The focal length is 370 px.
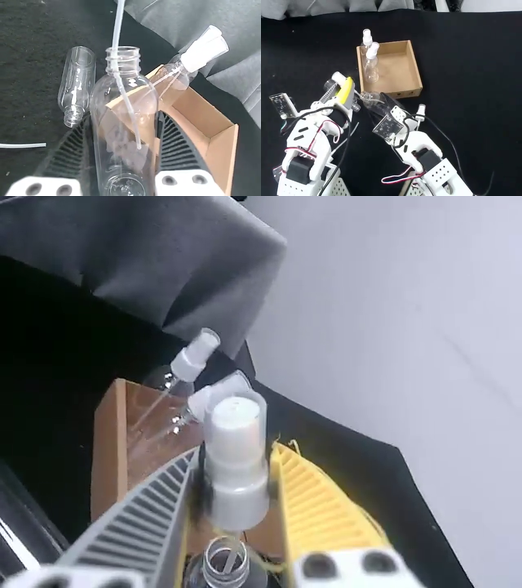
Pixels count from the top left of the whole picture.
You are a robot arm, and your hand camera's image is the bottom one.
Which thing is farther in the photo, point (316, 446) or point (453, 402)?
point (453, 402)

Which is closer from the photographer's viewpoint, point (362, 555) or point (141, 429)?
point (362, 555)

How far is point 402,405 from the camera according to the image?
0.853m

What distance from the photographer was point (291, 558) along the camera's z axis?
83 mm

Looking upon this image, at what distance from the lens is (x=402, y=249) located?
929 millimetres

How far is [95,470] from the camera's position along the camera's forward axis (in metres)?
0.304

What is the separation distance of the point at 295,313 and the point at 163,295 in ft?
2.684

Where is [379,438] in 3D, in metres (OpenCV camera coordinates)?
(0.301, 0.120, 0.881)

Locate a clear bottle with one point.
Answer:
[225,559]

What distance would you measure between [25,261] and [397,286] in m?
0.803

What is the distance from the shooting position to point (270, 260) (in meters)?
0.439

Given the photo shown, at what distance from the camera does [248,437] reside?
0.371 feet

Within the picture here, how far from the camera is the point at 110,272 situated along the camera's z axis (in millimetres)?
442

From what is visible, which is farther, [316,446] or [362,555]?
[316,446]

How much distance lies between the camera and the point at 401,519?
602 mm

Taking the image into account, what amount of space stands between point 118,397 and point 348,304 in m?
0.864

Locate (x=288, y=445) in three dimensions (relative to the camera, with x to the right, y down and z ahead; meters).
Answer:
(0.051, 0.084, 0.534)

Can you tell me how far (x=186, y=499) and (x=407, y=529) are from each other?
1.937 feet
